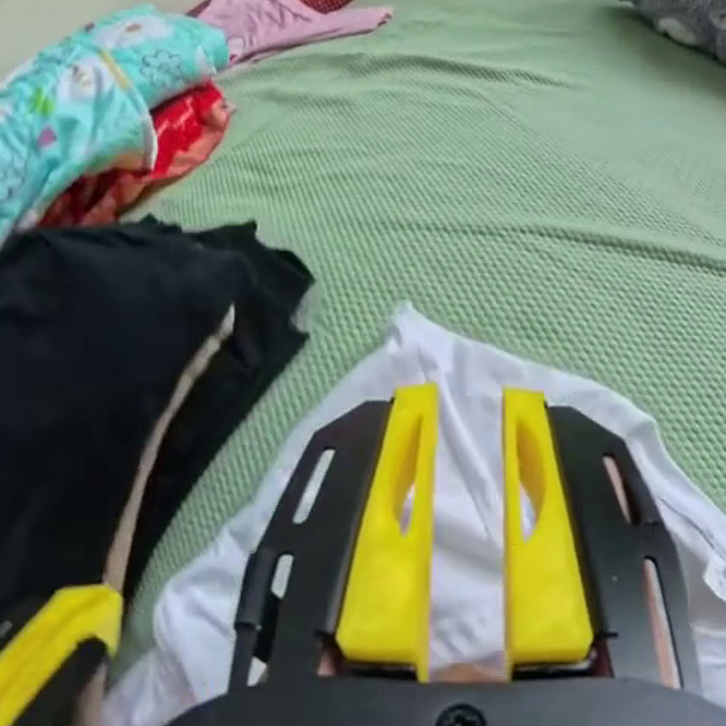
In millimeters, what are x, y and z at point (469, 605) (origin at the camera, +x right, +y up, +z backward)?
(50, -125, -189)

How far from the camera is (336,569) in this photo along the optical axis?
71 millimetres

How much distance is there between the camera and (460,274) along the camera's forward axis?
0.944 ft

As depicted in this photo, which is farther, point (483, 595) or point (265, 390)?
point (265, 390)

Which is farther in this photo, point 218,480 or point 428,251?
point 428,251

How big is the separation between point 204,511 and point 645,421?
27.8cm

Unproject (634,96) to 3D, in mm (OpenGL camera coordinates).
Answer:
(293, 329, -374)

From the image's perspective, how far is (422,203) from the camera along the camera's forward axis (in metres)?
0.331

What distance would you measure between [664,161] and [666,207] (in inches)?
3.08

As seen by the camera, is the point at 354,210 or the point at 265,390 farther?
the point at 354,210

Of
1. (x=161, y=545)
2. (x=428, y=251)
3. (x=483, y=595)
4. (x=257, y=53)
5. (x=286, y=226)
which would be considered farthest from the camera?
(x=257, y=53)

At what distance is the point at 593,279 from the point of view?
261 millimetres

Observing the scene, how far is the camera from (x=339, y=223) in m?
0.344

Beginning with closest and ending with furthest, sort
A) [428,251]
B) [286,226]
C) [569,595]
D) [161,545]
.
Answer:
[569,595], [161,545], [428,251], [286,226]

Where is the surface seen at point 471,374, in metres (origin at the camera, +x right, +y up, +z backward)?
(0.064, -0.006, -0.247)

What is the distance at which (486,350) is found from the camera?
0.827 ft

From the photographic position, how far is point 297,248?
342 millimetres

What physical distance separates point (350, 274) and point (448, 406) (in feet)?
0.426

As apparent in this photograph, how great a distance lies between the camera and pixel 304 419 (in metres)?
0.264

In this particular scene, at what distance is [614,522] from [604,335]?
0.210 meters

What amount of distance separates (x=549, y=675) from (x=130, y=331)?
0.213 meters

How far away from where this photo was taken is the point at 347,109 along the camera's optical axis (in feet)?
1.486

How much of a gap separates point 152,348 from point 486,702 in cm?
19.8
